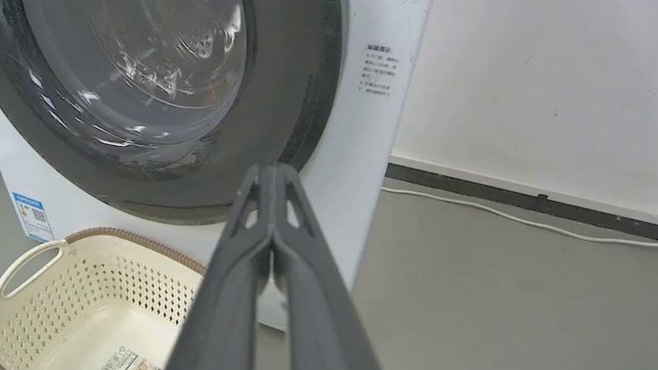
What depth would a depth sensor at the camera report for point x=443, y=164 (centimetres)? Tell me briefly.

From the lens, point x=443, y=164 is about 101.9 cm away.

Please report the distance between the lens and point x=122, y=313. [centimetres] Answer in a sentence.

The distance from the camera to point x=122, y=313 comes out to 62.7 cm.

dist point x=199, y=101 to point x=540, y=324 (centimetres)? Tell me briefly.

As the crow flies, point x=199, y=101 to point x=540, y=324 is 71.1 cm.

whether point x=106, y=179 is farther from the viewer than point x=594, y=288
True or false?

false

Which one is more in the foreground, point x=301, y=76 or point x=199, y=101? Answer in a sentence.

Looking at point x=301, y=76 and point x=199, y=101, what sits nearer the lens is point x=301, y=76.

Could you work out the distance between point x=106, y=179 and point x=443, y=164 (centimetres)? Tell me briefly.

The distance from point x=106, y=179 to point x=443, y=164 is 78.6 cm.

Can you estimate how far point x=122, y=313 is from point x=594, y=288 (centimetres)? Answer in a sentence.

Taking depth into account, point x=594, y=288 and point x=122, y=313 are 90.0 cm apart.

